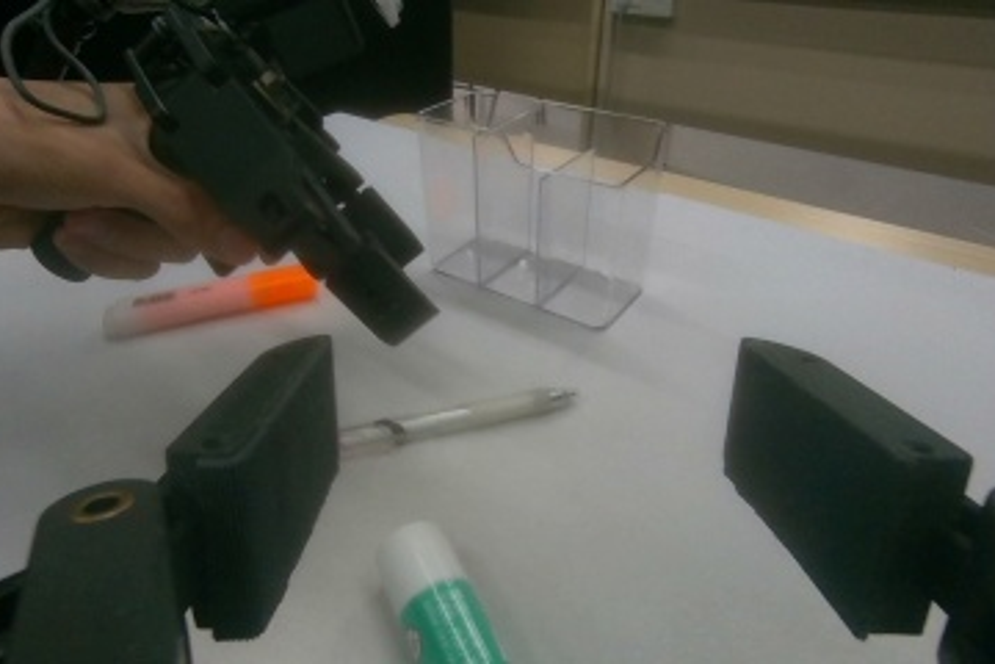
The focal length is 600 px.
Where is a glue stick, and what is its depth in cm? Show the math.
Pixel: (446, 612)
Edge pixels: (400, 622), (471, 586)
Size in the image = sqrt((471 - 400)^2 + (622 - 586)^2) = 80 px
Actual size: about 2.4 cm
Distance from the camera = focal length * actual size / size in the image = 600 * 2.4 / 80 = 18.0 cm
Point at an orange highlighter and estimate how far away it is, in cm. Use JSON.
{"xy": [216, 302], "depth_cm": 35.1}
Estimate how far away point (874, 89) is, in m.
1.416
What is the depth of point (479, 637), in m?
0.174
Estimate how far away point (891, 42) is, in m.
1.353
